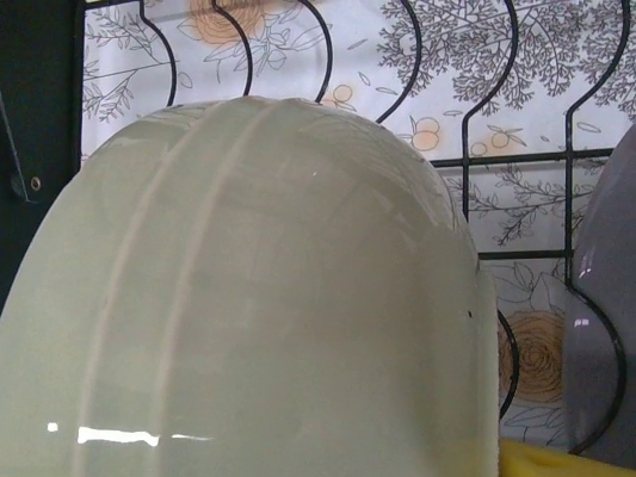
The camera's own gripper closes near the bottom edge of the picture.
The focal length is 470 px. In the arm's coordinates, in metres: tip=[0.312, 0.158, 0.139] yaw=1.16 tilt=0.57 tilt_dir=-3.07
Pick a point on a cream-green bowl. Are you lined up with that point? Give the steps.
Cream-green bowl: at (230, 358)
Going straight down, the gripper lands at: (263, 463)
Gap right in the image ≈ 0.007 m, after correcting for the viewing angle (in raw pixels, the point is left of the landing spot)
Gap up in the image ≈ 0.024 m
Image right, in the arm's axes = (cos(yaw), sin(yaw)) = (cos(1.16), sin(1.16)) = (0.399, 0.917)
Image up, in the arm's axes = (-sin(yaw), cos(yaw)) = (-0.917, 0.399)
Move = gap right × image right + gap up × image up = 0.007 × (0.399, 0.917) + 0.024 × (-0.917, 0.399) = (-0.019, 0.016) m
Target = tip + move = (0.312, 0.158) + (-0.019, 0.016) = (0.293, 0.174) m
Distance to move = √((-0.019)² + 0.016²) = 0.025 m
Lined up (within 0.02 m)? 0.025 ≥ 0.02, so no
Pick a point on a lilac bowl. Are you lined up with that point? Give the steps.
Lilac bowl: at (603, 334)
Going straight down, the gripper lands at: (263, 463)
Gap right in the image ≈ 0.102 m
Gap up in the image ≈ 0.019 m
Image right, in the arm's axes = (cos(yaw), sin(yaw)) = (cos(1.16), sin(1.16)) = (0.399, 0.917)
Image up, in the arm's axes = (-sin(yaw), cos(yaw)) = (-0.917, 0.399)
Move = gap right × image right + gap up × image up = 0.102 × (0.399, 0.917) + 0.019 × (-0.917, 0.399) = (0.023, 0.101) m
Target = tip + move = (0.312, 0.158) + (0.023, 0.101) = (0.335, 0.259) m
Distance to move = √(0.023² + 0.101²) = 0.104 m
Lined up (within 0.02 m)? 0.104 ≥ 0.02, so no
